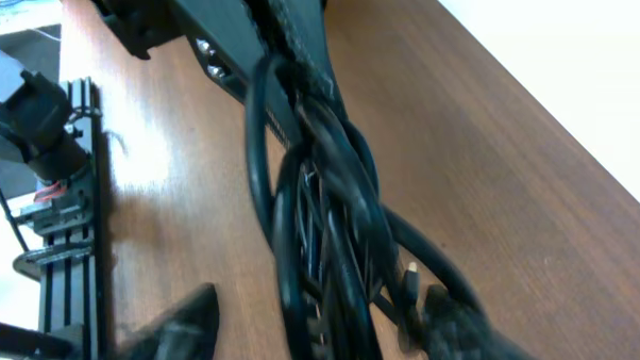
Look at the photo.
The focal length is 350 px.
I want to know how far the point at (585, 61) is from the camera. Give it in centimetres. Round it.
53
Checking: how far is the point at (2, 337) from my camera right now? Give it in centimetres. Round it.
31
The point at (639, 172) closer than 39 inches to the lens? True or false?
true
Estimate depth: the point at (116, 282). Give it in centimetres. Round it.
43
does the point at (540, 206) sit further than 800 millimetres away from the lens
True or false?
false
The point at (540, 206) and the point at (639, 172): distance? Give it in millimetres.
154
